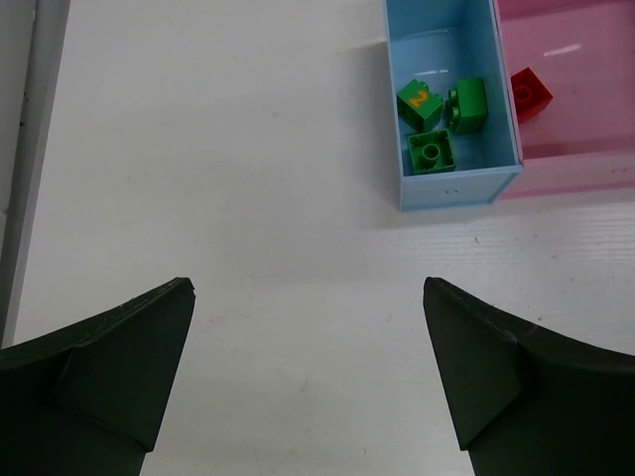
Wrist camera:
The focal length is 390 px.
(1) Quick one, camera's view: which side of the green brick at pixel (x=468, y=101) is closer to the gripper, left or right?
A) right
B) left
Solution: B
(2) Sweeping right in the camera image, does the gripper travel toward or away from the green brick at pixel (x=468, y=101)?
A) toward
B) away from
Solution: A
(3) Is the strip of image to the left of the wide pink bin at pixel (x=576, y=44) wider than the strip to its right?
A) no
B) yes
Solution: B
